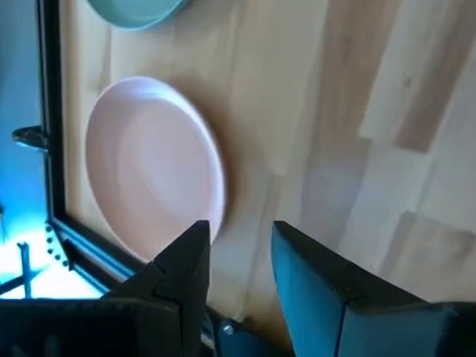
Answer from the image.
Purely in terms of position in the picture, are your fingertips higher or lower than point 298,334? higher
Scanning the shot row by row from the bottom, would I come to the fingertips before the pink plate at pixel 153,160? yes
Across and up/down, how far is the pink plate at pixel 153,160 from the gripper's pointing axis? left 77 millimetres, down 47 millimetres
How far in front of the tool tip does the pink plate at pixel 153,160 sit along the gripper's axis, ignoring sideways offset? 244 millimetres
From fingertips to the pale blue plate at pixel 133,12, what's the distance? 285 millimetres
